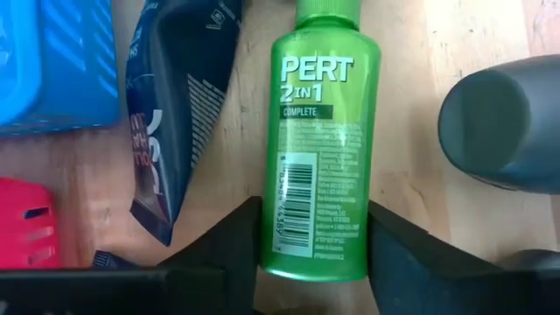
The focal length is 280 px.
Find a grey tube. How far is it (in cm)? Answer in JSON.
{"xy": [503, 130], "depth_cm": 7.7}
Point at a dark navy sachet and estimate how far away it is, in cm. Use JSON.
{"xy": [184, 105], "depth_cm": 8.3}
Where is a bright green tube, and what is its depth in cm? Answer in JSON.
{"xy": [320, 130], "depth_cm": 8.6}
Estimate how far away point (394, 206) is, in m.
0.112
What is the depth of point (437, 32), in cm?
11.6
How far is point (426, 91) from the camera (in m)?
0.115
